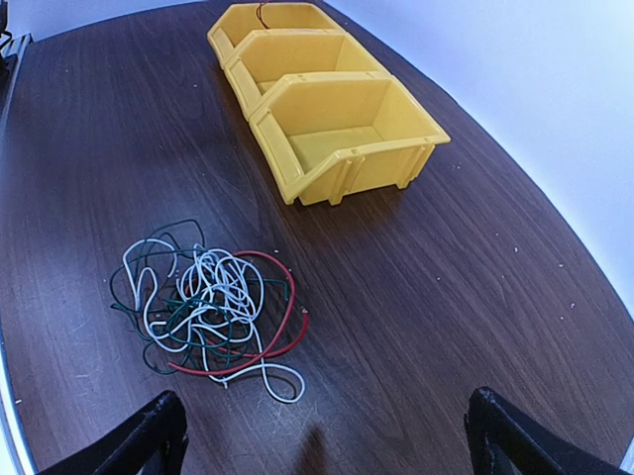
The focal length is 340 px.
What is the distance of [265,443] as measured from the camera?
21.1cm

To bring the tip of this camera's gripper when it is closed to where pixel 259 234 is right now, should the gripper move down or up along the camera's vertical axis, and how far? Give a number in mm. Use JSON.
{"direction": "up", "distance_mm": 56}

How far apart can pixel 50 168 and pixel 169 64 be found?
244 millimetres

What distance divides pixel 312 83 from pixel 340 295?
218mm

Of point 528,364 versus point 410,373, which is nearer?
point 410,373

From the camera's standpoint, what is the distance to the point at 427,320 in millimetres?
295

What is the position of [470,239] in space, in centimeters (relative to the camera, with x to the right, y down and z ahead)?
(17.0, 0.5, 36.2)

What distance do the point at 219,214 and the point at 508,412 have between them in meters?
0.288

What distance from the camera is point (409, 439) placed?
231 mm

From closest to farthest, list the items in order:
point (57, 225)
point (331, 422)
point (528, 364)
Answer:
point (331, 422) → point (57, 225) → point (528, 364)

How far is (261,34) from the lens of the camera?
37.3 centimetres

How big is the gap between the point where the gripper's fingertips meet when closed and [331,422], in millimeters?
164

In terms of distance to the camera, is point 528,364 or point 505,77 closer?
point 528,364

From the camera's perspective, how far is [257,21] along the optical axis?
456 millimetres

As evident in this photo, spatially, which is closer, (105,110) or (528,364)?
(528,364)

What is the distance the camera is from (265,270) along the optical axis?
0.289 metres

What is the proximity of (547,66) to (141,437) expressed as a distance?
60.1 centimetres

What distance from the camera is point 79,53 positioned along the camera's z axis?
16.55 inches

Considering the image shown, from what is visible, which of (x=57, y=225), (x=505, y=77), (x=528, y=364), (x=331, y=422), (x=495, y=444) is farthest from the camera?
(x=505, y=77)

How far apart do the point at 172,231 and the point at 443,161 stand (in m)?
0.346

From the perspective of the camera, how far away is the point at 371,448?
8.78 inches

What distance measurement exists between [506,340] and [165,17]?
780 millimetres

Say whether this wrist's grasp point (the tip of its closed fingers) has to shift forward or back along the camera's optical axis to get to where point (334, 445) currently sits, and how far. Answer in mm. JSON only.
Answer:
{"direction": "forward", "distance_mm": 128}

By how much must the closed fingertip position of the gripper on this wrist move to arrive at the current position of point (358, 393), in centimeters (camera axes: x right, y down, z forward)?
(2.7, 7.1, 15.5)

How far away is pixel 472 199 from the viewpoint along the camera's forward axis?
0.401 m

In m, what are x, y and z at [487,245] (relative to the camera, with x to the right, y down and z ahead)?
(0.195, 0.012, 0.363)

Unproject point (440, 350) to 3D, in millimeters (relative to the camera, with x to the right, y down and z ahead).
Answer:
(107, 105, 281)
